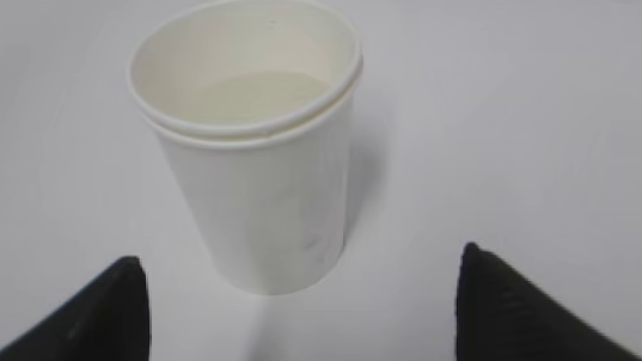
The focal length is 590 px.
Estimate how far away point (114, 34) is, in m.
0.376
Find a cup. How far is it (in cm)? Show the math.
Location: (242, 84)
Edge pixels: (214, 2), (337, 256)
Size in the image = sqrt((337 - 214)**2 + (256 - 2)**2) = 282 px
Real size ~ 10.2 cm
Depth = focal length * real size / size in the image = 590 * 10.2 / 282 = 21.3 cm
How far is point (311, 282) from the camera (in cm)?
22.0
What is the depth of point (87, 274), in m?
0.235
